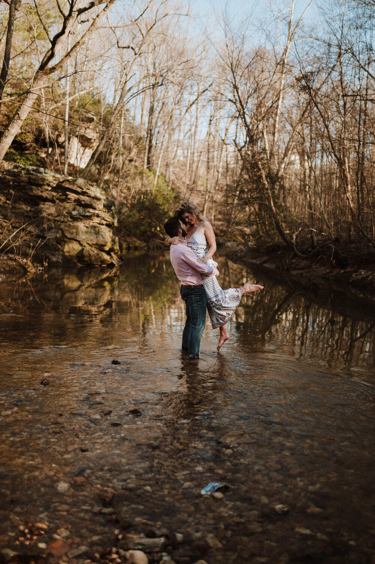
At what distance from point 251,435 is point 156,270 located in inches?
596

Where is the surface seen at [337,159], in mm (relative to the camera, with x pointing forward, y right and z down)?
(13891, 4864, -3969)

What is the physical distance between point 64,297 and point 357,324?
6.76 meters

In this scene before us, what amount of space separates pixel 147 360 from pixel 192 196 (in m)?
42.9

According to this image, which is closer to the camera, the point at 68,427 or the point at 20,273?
the point at 68,427

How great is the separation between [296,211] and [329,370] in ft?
49.0

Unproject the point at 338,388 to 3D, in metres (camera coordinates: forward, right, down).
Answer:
(4.73, 1.66, 1.18)

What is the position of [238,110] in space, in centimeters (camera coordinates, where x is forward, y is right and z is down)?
(1733, 207, -694)

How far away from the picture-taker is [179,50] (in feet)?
110

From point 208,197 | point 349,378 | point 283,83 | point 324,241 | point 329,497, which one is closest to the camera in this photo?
point 329,497

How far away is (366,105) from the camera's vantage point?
41.1 ft

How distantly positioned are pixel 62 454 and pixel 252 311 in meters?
7.52

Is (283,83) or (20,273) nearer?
(20,273)

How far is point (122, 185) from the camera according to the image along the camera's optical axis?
30344mm

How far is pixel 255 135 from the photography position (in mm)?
18062

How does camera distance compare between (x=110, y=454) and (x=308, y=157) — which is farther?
(x=308, y=157)

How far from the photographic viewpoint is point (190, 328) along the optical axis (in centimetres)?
570

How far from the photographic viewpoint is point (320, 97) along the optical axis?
14062 millimetres

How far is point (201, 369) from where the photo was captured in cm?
529

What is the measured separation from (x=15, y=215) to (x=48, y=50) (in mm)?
6567

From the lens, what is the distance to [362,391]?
4.68 meters

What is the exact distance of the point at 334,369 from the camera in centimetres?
556

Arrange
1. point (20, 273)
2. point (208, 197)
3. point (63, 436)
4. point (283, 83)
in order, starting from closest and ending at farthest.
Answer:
point (63, 436)
point (20, 273)
point (283, 83)
point (208, 197)
